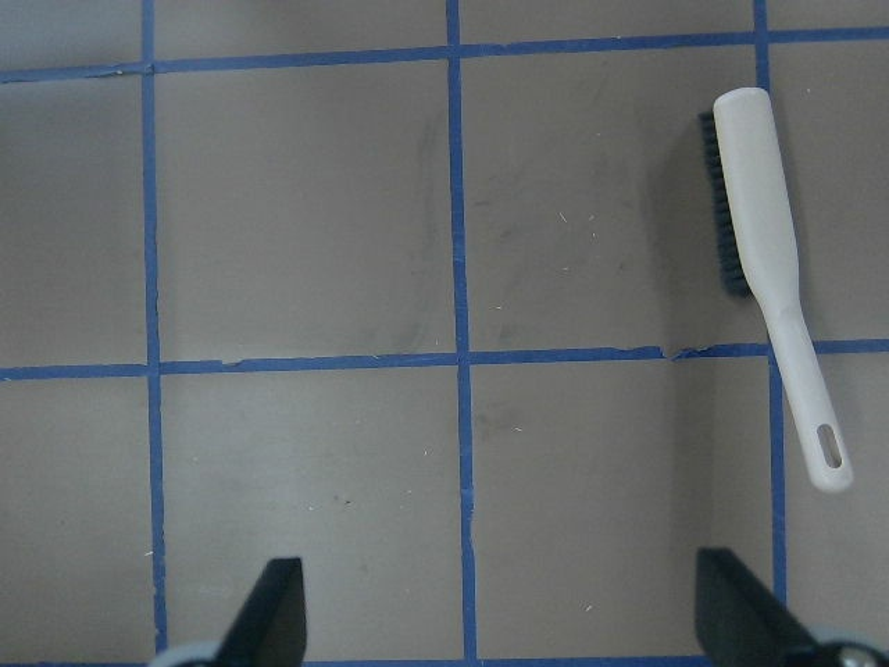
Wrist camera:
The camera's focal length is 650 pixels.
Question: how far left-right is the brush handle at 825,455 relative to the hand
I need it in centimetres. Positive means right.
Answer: 22.3

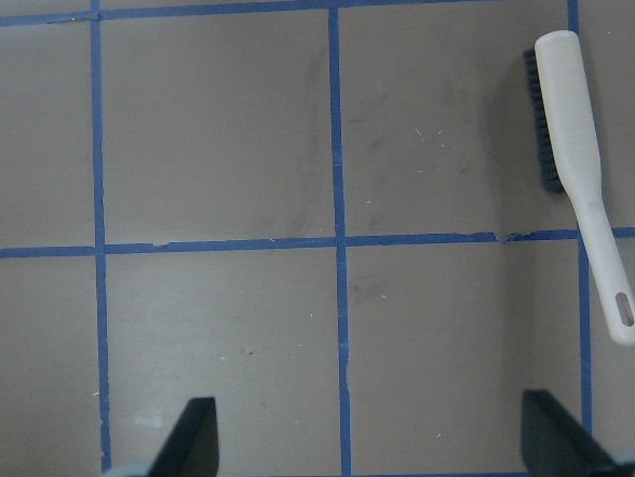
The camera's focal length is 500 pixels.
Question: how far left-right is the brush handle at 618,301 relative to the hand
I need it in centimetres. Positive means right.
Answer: 22.3

